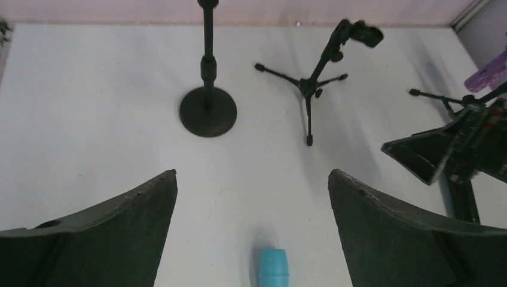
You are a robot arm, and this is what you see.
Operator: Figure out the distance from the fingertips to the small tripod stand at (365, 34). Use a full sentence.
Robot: The distance from the fingertips to the small tripod stand at (365, 34) is 35.6 cm.
